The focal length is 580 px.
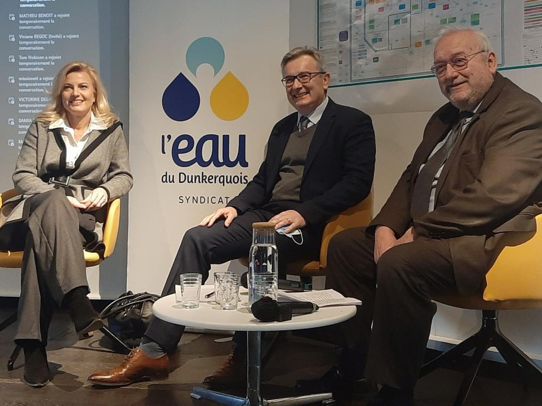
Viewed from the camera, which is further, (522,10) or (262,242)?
(522,10)

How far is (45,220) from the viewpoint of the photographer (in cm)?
258

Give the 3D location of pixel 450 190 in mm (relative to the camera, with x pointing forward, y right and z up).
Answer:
(2296, 718, 51)

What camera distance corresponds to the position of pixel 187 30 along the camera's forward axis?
355cm

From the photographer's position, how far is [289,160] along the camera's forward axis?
3039 mm

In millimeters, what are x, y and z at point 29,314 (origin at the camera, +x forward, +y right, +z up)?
(2468, -1038, -480)

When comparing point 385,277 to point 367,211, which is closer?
point 385,277

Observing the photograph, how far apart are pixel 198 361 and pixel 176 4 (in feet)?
7.05

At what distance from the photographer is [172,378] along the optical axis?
2.54m

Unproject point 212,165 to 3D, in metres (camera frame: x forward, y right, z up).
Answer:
(3.53, -0.36, 0.23)

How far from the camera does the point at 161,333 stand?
2.32 m

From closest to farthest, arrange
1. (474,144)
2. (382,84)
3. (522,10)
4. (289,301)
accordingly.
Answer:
1. (289,301)
2. (474,144)
3. (522,10)
4. (382,84)

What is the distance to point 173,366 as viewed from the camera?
8.99 ft

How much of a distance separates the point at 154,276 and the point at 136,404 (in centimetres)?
141

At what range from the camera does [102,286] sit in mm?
3909

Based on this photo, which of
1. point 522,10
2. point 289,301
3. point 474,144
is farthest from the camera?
point 522,10

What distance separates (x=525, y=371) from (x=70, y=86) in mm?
2628

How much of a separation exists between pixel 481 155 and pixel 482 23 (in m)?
0.96

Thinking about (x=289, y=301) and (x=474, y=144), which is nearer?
(x=289, y=301)

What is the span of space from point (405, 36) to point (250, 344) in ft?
6.56

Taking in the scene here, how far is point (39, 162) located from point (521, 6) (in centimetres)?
255

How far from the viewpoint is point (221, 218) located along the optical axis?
2.86m

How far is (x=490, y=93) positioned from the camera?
2317 mm
